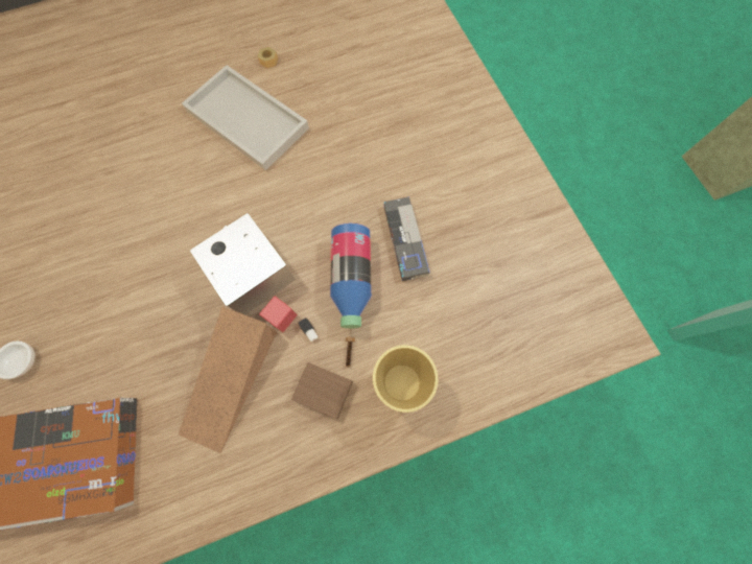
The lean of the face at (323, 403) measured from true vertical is 90 deg.
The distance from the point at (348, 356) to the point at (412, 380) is 0.099 meters.
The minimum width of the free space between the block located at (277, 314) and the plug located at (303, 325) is 0.011 meters.
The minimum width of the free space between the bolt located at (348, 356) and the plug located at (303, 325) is 0.042 meters.
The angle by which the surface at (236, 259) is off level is 0 deg.
